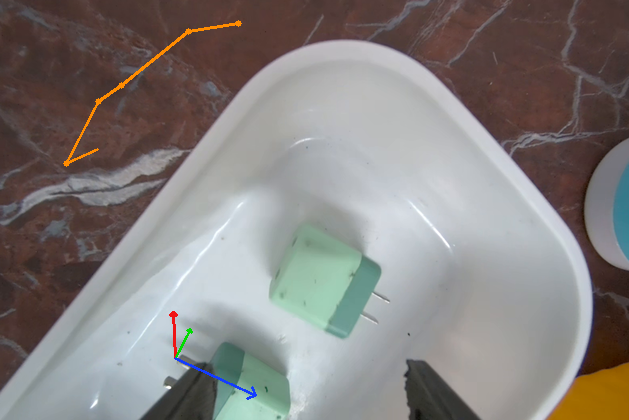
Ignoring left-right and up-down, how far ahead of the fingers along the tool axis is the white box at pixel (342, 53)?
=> 0.038 m
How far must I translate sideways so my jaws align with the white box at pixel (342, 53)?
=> right 0.010 m
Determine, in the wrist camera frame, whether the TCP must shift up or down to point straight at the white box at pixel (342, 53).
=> up
